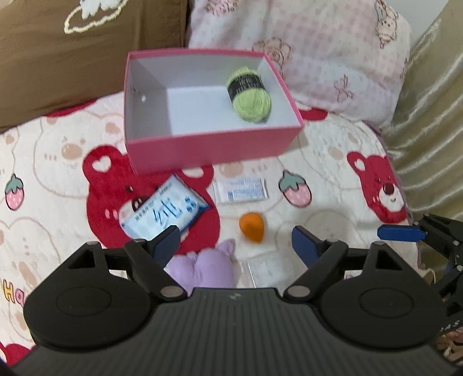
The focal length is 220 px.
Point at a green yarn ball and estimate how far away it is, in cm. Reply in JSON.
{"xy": [250, 93], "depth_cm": 39.3}
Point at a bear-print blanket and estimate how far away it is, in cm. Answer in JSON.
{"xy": [332, 162], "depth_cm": 46.4}
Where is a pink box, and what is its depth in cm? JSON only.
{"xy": [213, 144], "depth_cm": 31.6}
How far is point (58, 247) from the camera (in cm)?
25.3
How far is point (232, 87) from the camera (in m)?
0.41
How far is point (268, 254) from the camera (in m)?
0.32
